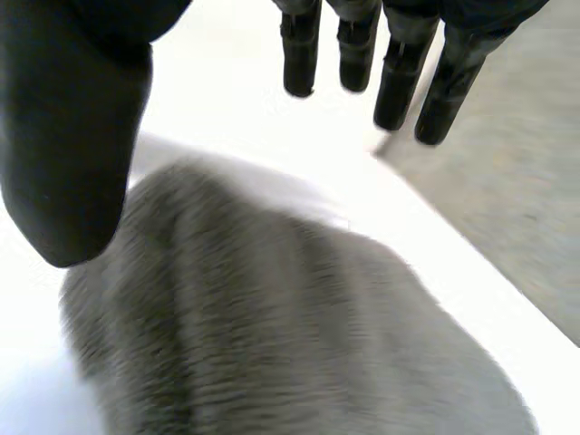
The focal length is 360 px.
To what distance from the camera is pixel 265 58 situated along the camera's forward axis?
0.674 m

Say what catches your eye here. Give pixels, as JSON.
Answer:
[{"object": "fuzzy towel", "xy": [300, 336]}]

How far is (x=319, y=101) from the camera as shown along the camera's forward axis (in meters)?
0.749

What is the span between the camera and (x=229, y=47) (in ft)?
2.119

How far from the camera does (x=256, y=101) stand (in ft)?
2.216

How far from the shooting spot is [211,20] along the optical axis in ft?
2.083

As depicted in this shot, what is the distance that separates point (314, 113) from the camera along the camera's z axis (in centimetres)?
76.2

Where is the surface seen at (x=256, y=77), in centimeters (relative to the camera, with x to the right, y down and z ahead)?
(-5.6, -25.6, 66.7)

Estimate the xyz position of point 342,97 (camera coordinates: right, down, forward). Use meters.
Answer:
(0.120, -0.254, 0.774)

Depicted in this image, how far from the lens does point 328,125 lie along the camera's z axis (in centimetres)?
77.1

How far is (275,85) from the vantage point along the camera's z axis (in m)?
0.698

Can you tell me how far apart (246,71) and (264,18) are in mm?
104

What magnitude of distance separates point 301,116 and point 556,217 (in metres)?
0.485
